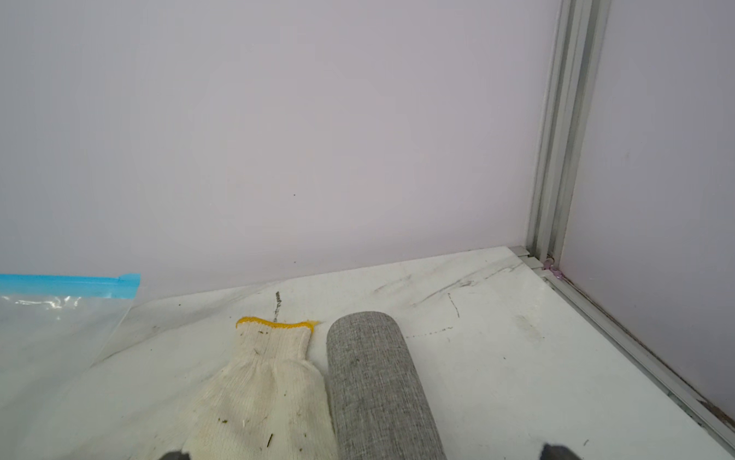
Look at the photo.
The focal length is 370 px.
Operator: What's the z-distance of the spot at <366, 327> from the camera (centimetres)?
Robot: About 28 cm
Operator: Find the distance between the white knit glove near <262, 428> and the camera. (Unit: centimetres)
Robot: About 24 cm
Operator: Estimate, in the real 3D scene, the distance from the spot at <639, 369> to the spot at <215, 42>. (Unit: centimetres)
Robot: About 44 cm
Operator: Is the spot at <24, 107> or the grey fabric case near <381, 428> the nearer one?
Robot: The grey fabric case near <381, 428>
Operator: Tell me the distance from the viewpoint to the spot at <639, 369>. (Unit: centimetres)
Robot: About 28 cm
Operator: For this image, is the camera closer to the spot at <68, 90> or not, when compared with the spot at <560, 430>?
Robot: No
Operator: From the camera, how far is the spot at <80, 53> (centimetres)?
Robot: About 33 cm
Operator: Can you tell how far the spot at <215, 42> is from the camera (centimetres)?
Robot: About 34 cm
